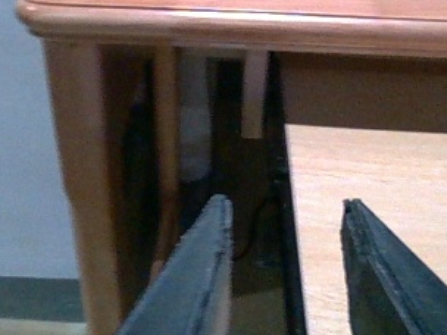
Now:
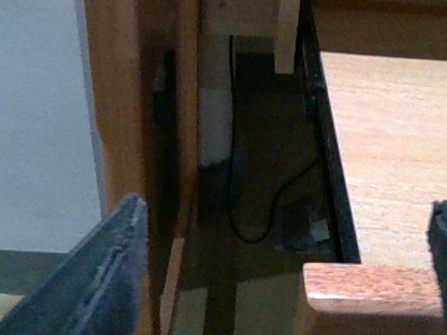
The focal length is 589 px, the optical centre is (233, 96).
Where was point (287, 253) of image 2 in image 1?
[267, 269]
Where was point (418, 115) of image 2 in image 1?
[381, 201]
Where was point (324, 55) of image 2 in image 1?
[291, 128]
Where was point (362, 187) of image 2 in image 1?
[320, 297]
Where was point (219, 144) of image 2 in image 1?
[199, 162]
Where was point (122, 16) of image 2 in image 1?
[86, 89]
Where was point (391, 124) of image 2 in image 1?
hidden
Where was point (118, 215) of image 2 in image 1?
on the gripper
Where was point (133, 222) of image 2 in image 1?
on the gripper
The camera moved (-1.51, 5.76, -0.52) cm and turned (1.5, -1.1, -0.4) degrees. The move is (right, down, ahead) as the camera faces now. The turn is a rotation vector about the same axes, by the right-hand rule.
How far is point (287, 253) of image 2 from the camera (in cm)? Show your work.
In image 1: (267, 269)
Lens distortion: small
Corrected for the turn = (267, 269) rotated by (-1.5, 1.1, 0.4) degrees = (277, 286)
Shift in y = 286 - 253 = 33 px
Pixels from centre = 286 - 96 = 190 px
Depth = (focal length * move down - pixels from centre * move ahead) / shift = (589 * 5.76 - 190 * (-0.52)) / 33 = (3392.64 - (-98.8)) / 33 = 3491.44 / 33 = 105.8 cm
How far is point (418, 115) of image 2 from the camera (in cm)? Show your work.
In image 1: (381, 201)
Lens distortion: small
Corrected for the turn = (381, 201) rotated by (-1.5, 1.1, 0.4) degrees = (393, 219)
Shift in y = 219 - 115 = 104 px
Pixels from centre = 219 - 96 = 123 px
Depth = (focal length * move down - pixels from centre * move ahead) / shift = (589 * 5.76 - 123 * (-0.52)) / 104 = (3392.64 - (-63.96)) / 104 = 3456.6 / 104 = 33.2 cm
